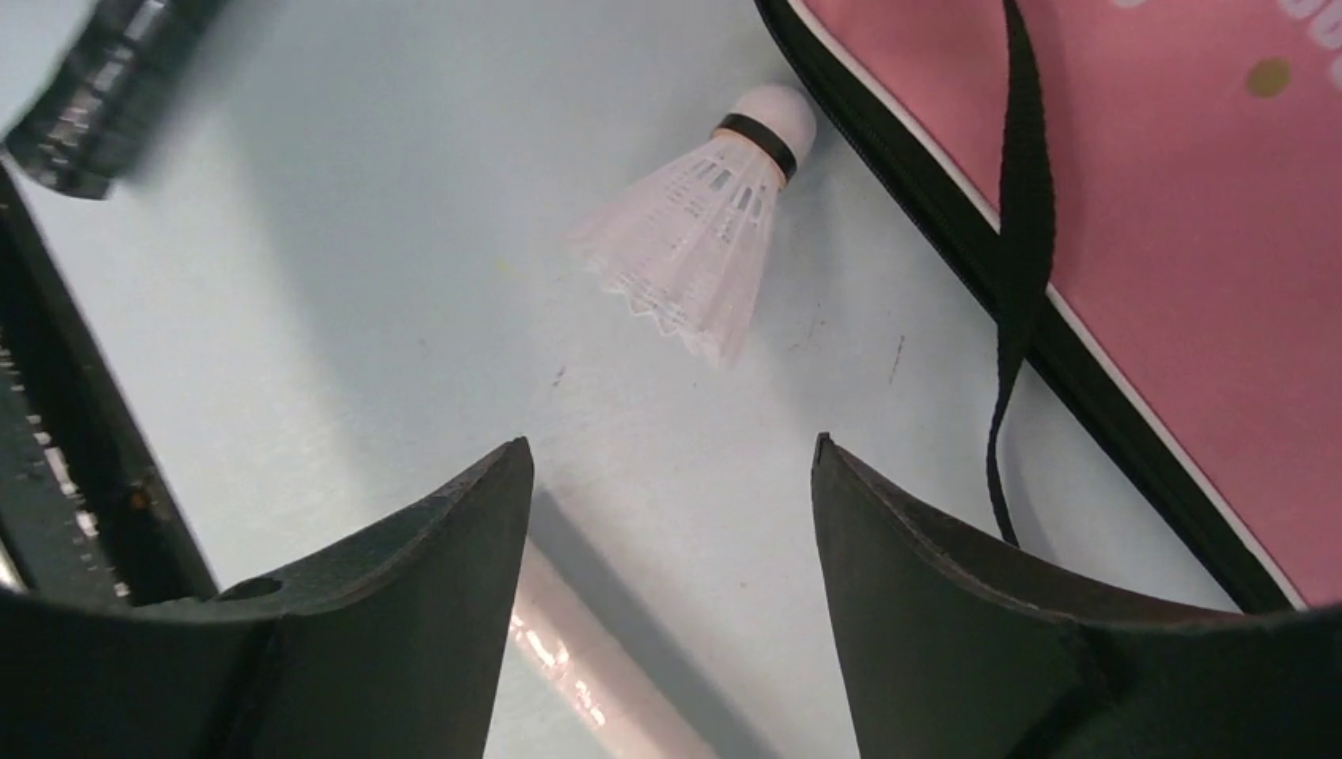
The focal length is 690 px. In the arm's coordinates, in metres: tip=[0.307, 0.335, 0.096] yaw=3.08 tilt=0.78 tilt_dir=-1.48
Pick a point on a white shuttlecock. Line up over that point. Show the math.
White shuttlecock: pixel (673, 244)
Spot straight below the gripper: (707, 399)
Gap right in the image ~ -0.005 m
Gap up in the image ~ 0.049 m
Image right, in the arm's axes = (cos(yaw), sin(yaw)) = (cos(3.08), sin(3.08)) = (-0.998, 0.062)
Image up, in the arm's axes = (-sin(yaw), cos(yaw)) = (-0.062, -0.998)
Move = gap right * image right + gap up * image up = -0.005 * (-0.998, 0.062) + 0.049 * (-0.062, -0.998) = (0.002, -0.049) m
New position = tip + move = (0.307, 0.335) + (0.002, -0.049) = (0.309, 0.286) m
Distance to move = sqrt(0.002**2 + (-0.049)**2) = 0.049 m
Lined up already (within 0.02 m)? 0.049 >= 0.02, so no
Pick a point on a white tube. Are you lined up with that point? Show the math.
White tube: pixel (565, 644)
Spot straight below the gripper: (707, 399)
Gap right in the image ~ -0.045 m
Gap up in the image ~ -0.080 m
Image right, in the arm's axes = (cos(yaw), sin(yaw)) = (cos(3.08), sin(3.08)) = (-0.998, 0.062)
Image up, in the arm's axes = (-sin(yaw), cos(yaw)) = (-0.062, -0.998)
Move = gap right * image right + gap up * image up = -0.045 * (-0.998, 0.062) + (-0.080) * (-0.062, -0.998) = (0.050, 0.077) m
New position = tip + move = (0.307, 0.335) + (0.050, 0.077) = (0.357, 0.412) m
Distance to move = sqrt(0.050**2 + 0.077**2) = 0.092 m
Lined up (within 0.02 m)? 0.092 >= 0.02, so no
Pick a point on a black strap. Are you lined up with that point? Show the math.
Black strap: pixel (1023, 264)
Spot straight below the gripper: (707, 399)
Gap right in the image ~ 0.088 m
Gap up in the image ~ 0.044 m
Image right, in the arm's axes = (cos(yaw), sin(yaw)) = (cos(3.08), sin(3.08)) = (-0.998, 0.062)
Image up, in the arm's axes = (-sin(yaw), cos(yaw)) = (-0.062, -0.998)
Move = gap right * image right + gap up * image up = 0.088 * (-0.998, 0.062) + 0.044 * (-0.062, -0.998) = (-0.091, -0.038) m
New position = tip + move = (0.307, 0.335) + (-0.091, -0.038) = (0.216, 0.297) m
Distance to move = sqrt((-0.091)**2 + (-0.038)**2) = 0.099 m
Lined up (within 0.02 m)? 0.099 >= 0.02, so no
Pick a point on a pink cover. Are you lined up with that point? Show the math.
Pink cover: pixel (1190, 86)
Spot straight below the gripper: (707, 399)
Gap right in the image ~ 0.123 m
Gap up in the image ~ 0.087 m
Image right, in the arm's axes = (cos(yaw), sin(yaw)) = (cos(3.08), sin(3.08)) = (-0.998, 0.062)
Image up, in the arm's axes = (-sin(yaw), cos(yaw)) = (-0.062, -0.998)
Move = gap right * image right + gap up * image up = 0.123 * (-0.998, 0.062) + 0.087 * (-0.062, -0.998) = (-0.128, -0.079) m
New position = tip + move = (0.307, 0.335) + (-0.128, -0.079) = (0.179, 0.256) m
Distance to move = sqrt((-0.128)**2 + (-0.079)**2) = 0.150 m
Lined up (within 0.02 m)? 0.150 >= 0.02, so no
